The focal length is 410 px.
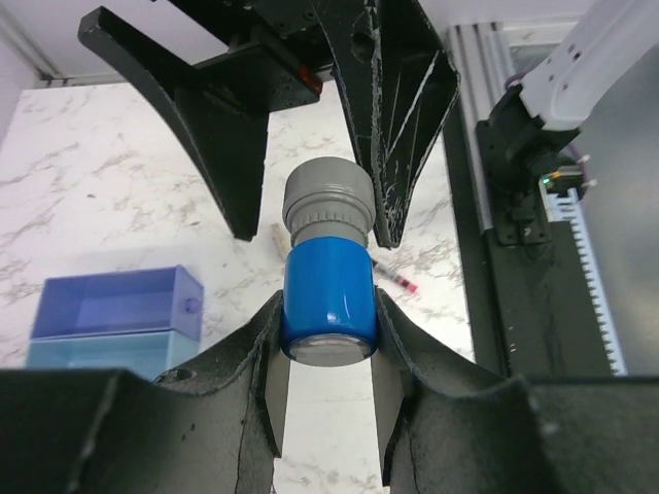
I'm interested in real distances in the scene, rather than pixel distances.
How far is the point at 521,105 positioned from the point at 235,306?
40.8cm

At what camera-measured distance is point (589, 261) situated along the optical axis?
506mm

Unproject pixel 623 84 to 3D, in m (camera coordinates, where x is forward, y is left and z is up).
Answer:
(0.616, -0.444, 0.253)

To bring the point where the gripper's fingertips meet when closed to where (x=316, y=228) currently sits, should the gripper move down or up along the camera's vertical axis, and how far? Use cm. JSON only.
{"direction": "up", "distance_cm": 2.5}

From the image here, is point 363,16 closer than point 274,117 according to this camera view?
Yes

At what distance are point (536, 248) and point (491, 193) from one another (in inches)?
3.62

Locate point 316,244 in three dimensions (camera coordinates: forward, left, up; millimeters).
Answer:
(119, 5, 1)

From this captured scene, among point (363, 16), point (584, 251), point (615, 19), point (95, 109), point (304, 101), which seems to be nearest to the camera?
point (363, 16)

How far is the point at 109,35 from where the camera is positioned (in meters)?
0.164

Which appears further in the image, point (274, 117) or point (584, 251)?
point (274, 117)

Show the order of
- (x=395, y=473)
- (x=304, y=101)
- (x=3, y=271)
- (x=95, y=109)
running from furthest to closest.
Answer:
(x=95, y=109) > (x=3, y=271) > (x=304, y=101) > (x=395, y=473)

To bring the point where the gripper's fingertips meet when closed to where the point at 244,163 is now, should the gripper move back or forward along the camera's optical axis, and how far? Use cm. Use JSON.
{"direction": "forward", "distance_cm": 7.3}

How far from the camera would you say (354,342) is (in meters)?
0.108

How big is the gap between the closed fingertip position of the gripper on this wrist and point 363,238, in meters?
0.031

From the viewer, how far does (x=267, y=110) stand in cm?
23.3

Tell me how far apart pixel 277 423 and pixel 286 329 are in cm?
2.5

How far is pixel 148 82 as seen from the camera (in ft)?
0.599

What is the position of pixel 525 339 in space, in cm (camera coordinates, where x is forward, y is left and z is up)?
(47.5, -22.5, -10.7)

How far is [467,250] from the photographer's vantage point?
0.531m

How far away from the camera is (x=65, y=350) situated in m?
0.482

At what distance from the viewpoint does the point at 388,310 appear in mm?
120

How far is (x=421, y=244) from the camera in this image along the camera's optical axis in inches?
21.01

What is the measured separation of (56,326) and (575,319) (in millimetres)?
622

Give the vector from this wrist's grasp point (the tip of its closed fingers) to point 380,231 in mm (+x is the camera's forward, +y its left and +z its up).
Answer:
(18, -20, 26)

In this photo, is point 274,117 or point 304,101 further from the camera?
point 274,117

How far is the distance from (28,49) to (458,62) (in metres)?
0.728

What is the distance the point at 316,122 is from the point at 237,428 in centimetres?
60.0
